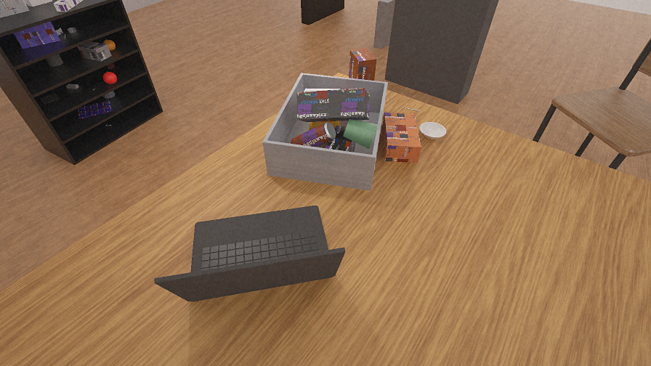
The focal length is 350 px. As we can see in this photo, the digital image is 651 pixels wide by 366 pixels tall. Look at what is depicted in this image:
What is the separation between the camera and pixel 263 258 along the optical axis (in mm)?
785

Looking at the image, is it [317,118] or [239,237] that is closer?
[239,237]

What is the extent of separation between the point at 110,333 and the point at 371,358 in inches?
19.99

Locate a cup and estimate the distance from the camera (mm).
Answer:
[360, 132], 964 mm

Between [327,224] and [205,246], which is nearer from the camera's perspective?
[205,246]

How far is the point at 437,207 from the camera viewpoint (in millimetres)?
917

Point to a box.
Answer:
(400, 138)

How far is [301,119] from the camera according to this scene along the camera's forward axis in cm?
100.6

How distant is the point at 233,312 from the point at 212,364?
3.95 inches

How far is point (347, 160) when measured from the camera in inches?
35.51

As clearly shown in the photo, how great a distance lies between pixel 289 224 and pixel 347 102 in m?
0.37

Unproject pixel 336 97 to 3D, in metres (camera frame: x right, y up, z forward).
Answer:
(0.029, 0.238, 0.965)

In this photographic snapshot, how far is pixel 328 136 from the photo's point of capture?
97.1 cm

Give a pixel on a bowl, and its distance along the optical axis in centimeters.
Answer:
(432, 130), 115.9 centimeters

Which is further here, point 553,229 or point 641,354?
point 553,229

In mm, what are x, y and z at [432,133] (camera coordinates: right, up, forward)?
(354, 162, 1145)

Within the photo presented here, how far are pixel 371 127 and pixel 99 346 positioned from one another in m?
0.79

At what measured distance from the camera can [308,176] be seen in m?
0.97

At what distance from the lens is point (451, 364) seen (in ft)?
2.10

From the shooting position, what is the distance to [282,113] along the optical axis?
3.378ft
